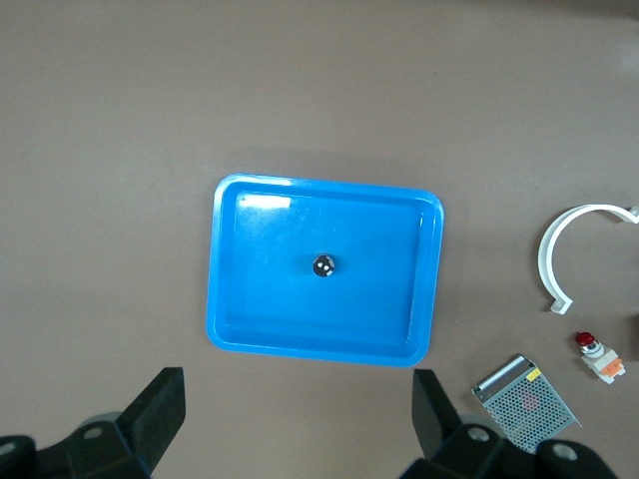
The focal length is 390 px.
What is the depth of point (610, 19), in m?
0.565
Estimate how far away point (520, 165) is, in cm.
58.1
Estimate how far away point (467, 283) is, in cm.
59.7
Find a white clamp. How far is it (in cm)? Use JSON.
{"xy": [562, 303], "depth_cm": 57.6}
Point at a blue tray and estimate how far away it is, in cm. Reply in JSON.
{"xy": [278, 303], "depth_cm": 59.9}
